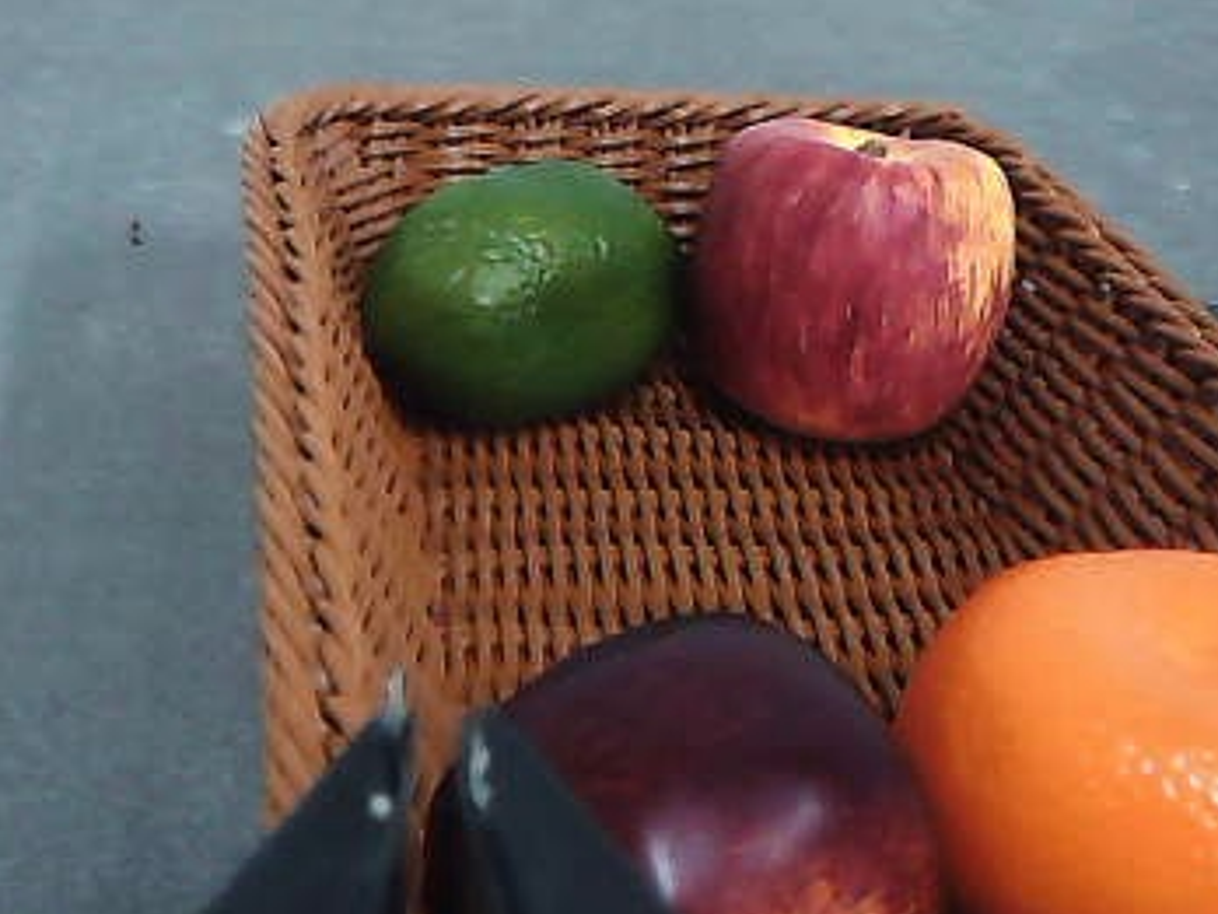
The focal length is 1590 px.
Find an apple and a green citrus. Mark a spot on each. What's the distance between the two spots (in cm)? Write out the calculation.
Apple: pixel (855, 278), depth: about 33.6 cm
Green citrus: pixel (519, 292), depth: about 33.9 cm
Offset in the image plane: about 7.1 cm
Depth offset = 33.9 - 33.6 = 0.3 cm
Straight-line distance = sqrt(offset in the image plane^2 + depth offset^2) = sqrt(7.1^2 + 0.3^2) = 7.1 cm
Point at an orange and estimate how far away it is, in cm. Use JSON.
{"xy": [1184, 789], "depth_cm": 21.0}
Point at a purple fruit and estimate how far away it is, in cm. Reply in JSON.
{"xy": [729, 817], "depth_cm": 19.8}
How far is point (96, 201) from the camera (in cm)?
48.7
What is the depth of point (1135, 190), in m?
0.554
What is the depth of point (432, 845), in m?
0.169
